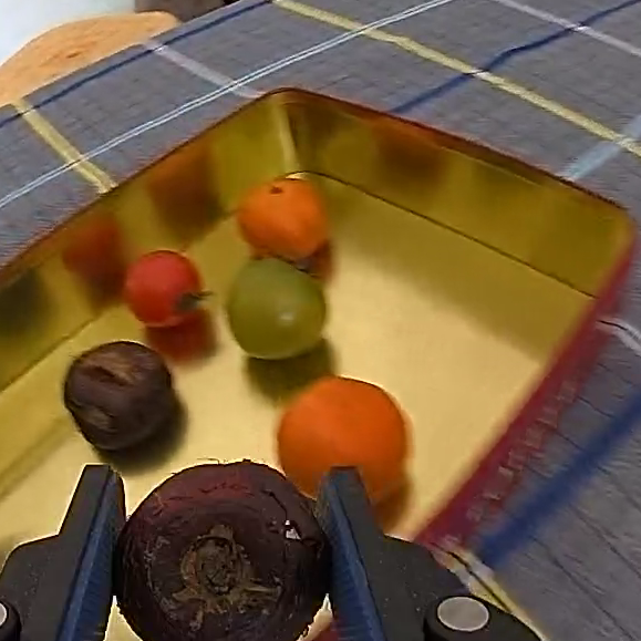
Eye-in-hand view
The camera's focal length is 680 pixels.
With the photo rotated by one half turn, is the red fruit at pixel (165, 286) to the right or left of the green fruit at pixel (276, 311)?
right
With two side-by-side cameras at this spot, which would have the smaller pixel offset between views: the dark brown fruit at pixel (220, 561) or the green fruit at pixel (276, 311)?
the green fruit
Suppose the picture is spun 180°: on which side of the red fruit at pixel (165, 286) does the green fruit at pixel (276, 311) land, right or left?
left
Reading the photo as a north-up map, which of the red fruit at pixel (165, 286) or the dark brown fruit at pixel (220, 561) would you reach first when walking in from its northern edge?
the red fruit
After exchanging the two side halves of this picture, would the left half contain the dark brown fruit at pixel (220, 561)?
no
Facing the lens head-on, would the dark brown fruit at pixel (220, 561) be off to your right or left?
right
